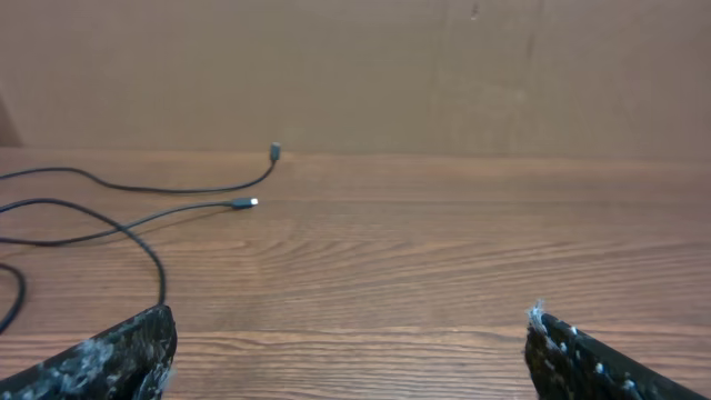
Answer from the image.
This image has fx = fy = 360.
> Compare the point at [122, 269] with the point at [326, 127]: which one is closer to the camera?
The point at [122, 269]
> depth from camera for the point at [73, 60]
53.5 centimetres
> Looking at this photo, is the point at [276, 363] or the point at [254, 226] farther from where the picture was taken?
The point at [254, 226]
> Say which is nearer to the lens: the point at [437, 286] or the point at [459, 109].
The point at [437, 286]
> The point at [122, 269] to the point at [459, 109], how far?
52.0 centimetres
